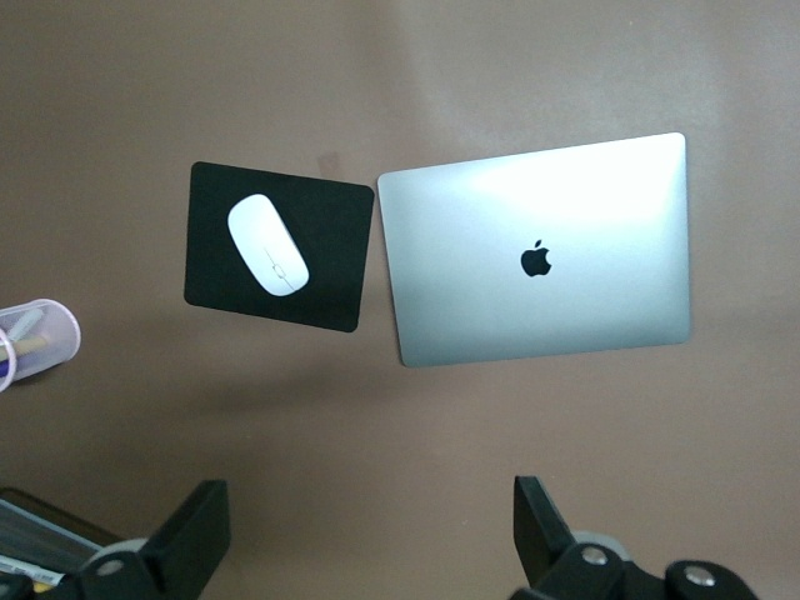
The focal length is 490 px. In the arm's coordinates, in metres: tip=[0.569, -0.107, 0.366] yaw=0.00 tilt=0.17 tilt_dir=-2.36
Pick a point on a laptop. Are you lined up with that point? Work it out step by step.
Laptop: pixel (551, 250)
Spot straight below the gripper: (436, 291)
Error right in the image ≈ 0.119 m
Error up in the image ≈ 0.043 m
Image right, in the arm's axes = (cos(yaw), sin(yaw)) = (cos(0.00), sin(0.00)) = (1.000, 0.000)
Image up, in the arm's axes = (-sin(yaw), cos(yaw)) = (0.000, 1.000)
Move = error right × image right + error up × image up = 0.119 × (1.000, 0.000) + 0.043 × (0.000, 1.000) = (0.119, 0.043) m
Target = tip + move = (0.569, -0.107) + (0.119, 0.043) = (0.688, -0.064) m
Distance to move = √(0.119² + 0.043²) = 0.127 m
Lined up (within 0.02 m)? 0.127 ≥ 0.02, so no
